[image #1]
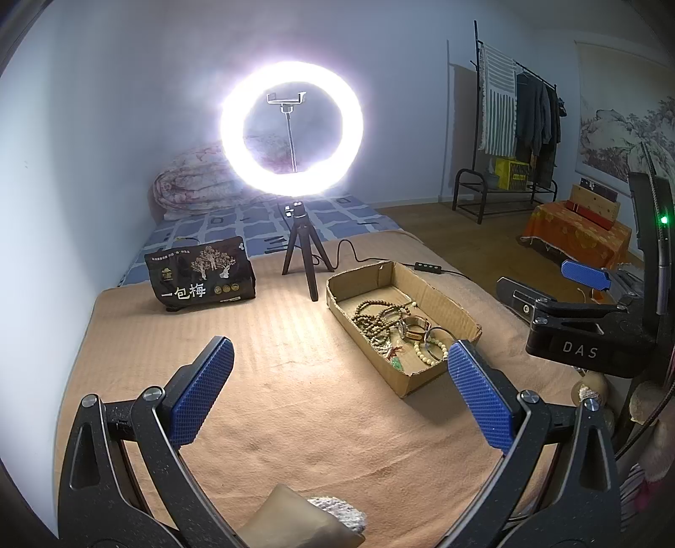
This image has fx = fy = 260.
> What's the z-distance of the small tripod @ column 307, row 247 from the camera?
Roughly 53.5 cm
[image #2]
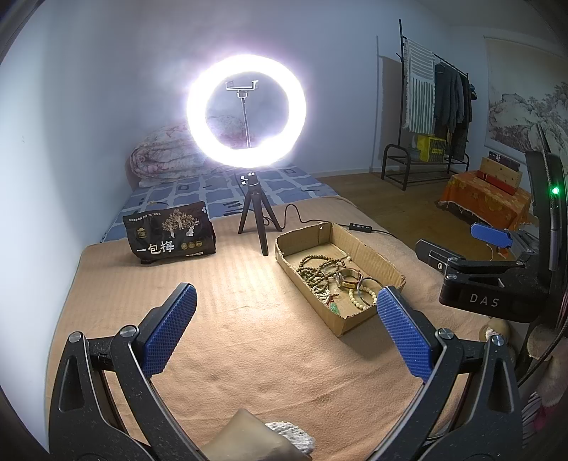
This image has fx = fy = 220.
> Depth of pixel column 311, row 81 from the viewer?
Roughly 156.7 cm
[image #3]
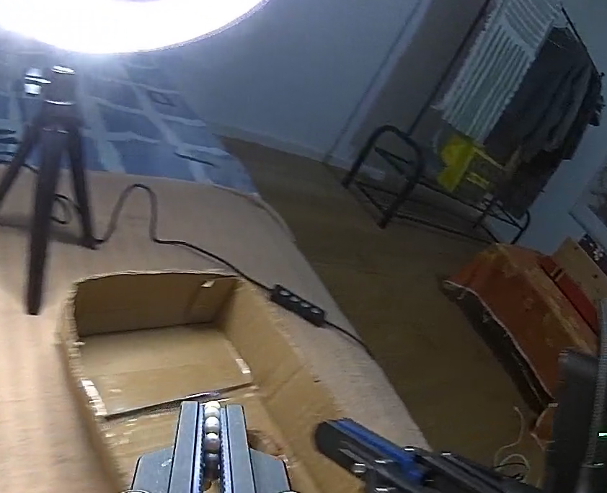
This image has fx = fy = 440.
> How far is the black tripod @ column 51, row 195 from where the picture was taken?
Roughly 31.1 cm
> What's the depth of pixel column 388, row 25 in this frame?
Roughly 191.3 cm
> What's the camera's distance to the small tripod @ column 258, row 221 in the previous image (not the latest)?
Roughly 54.2 cm
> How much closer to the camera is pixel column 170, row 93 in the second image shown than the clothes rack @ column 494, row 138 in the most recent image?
109.6 cm
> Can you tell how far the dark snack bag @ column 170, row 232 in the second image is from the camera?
Roughly 49.4 cm
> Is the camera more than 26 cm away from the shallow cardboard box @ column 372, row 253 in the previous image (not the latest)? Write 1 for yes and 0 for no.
1
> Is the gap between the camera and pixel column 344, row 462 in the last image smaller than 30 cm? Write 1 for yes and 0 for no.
1
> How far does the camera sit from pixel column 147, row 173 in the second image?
Roughly 102.8 cm
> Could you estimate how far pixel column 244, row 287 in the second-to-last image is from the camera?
Roughly 44.7 cm
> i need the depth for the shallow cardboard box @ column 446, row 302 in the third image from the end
Roughly 43.7 cm
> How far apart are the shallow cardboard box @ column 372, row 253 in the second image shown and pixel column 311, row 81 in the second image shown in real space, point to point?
Roughly 170.1 cm
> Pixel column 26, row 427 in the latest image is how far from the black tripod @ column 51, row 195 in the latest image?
Roughly 18.2 cm
